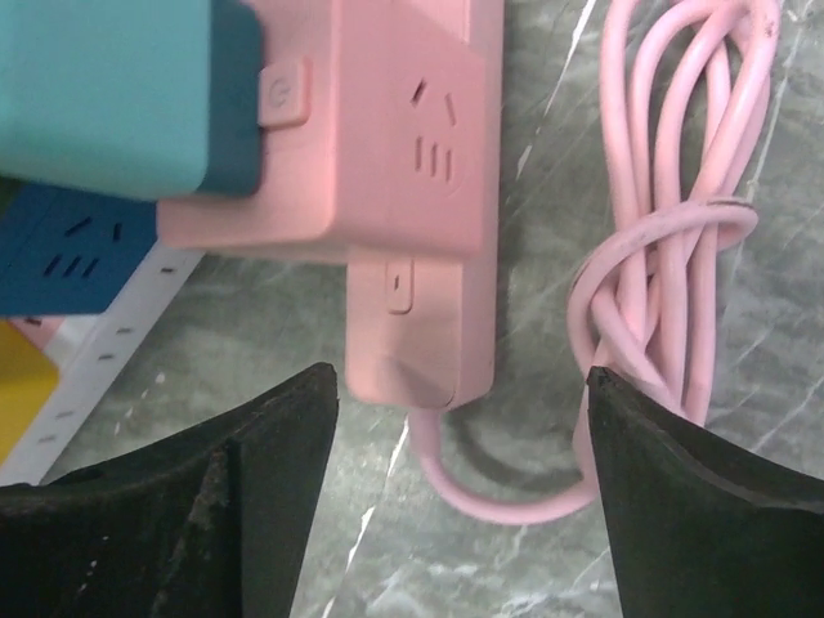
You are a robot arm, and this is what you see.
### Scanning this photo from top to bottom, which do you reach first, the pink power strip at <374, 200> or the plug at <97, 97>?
The plug

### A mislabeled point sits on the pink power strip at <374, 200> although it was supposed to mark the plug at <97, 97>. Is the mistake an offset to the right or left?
Right

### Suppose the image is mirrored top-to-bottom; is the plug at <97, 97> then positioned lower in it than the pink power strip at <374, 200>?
Yes

